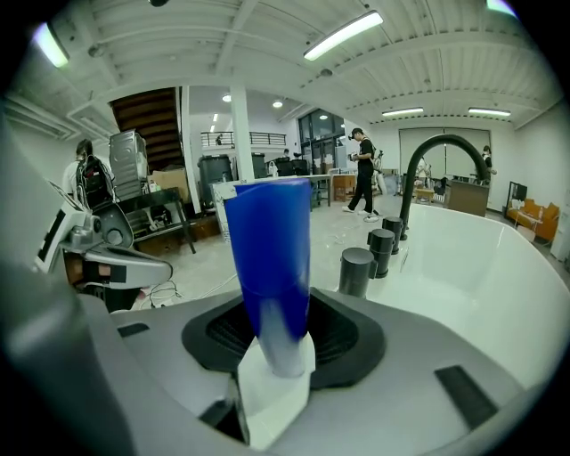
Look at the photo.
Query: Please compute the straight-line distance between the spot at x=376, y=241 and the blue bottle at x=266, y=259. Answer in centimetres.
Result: 21.5 centimetres
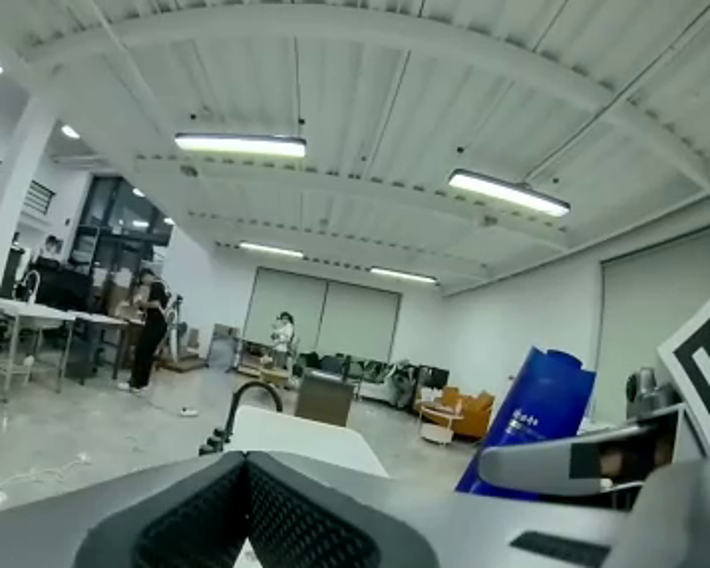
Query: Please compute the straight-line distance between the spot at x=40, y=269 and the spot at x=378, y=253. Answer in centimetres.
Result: 521.0 centimetres
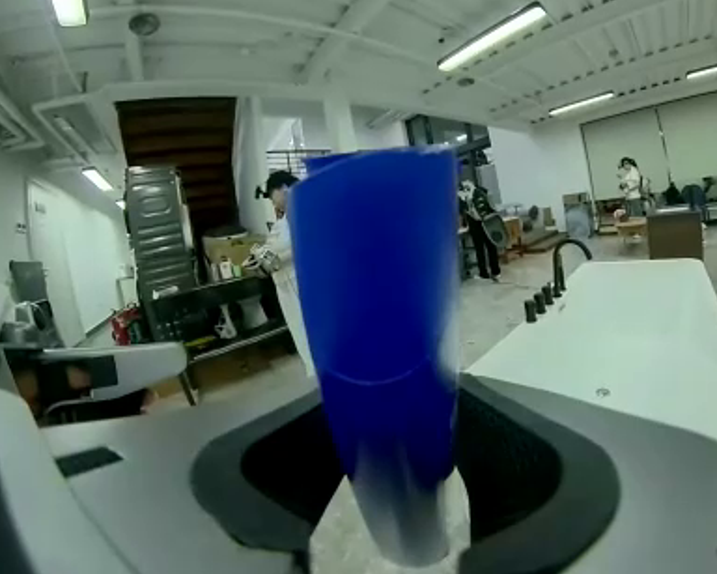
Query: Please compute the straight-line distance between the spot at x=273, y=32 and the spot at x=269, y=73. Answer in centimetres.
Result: 65.8 centimetres
